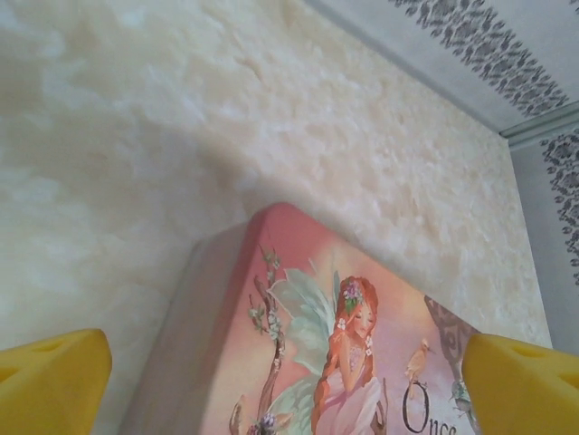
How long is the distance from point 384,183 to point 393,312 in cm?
20.7

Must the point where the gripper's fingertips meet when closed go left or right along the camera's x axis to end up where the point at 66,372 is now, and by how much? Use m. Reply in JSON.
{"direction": "left", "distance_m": 0.049}

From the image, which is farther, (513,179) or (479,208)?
(513,179)

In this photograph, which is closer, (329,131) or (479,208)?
(329,131)

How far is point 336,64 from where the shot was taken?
1.270 feet

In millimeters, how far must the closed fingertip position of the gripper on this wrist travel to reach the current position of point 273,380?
68

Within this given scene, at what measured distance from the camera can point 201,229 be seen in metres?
0.24

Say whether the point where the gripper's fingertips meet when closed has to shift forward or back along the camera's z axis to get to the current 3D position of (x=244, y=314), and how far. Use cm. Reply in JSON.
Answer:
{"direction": "forward", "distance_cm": 5.7}

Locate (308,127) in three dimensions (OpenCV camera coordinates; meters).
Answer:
(0.024, -0.087, 0.334)

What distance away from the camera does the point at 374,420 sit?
0.18 metres

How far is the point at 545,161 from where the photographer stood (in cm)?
69.0

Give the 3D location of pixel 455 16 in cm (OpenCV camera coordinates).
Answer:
(22.4, -26.5, 45.9)

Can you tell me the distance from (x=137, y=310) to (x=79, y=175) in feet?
0.28

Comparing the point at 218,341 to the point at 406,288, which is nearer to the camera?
the point at 218,341

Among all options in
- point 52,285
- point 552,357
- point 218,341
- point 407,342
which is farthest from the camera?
point 407,342

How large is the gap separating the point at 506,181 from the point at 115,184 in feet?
2.14

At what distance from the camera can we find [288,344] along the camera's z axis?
0.529 feet

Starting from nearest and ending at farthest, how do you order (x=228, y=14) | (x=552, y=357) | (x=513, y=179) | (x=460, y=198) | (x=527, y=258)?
(x=552, y=357) → (x=228, y=14) → (x=460, y=198) → (x=527, y=258) → (x=513, y=179)

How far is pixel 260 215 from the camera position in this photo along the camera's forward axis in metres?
0.17

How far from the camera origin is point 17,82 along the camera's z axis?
0.19 meters

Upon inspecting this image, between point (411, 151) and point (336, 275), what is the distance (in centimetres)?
30.8

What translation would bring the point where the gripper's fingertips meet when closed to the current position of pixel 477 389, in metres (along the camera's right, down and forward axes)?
(0.048, 0.008, -0.004)

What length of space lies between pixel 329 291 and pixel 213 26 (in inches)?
9.36

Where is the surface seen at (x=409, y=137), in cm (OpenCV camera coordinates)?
(16.0, -10.5, 45.0)

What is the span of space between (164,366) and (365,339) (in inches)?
4.16

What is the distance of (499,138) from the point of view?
0.67 metres

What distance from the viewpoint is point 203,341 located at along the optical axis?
15.2 centimetres
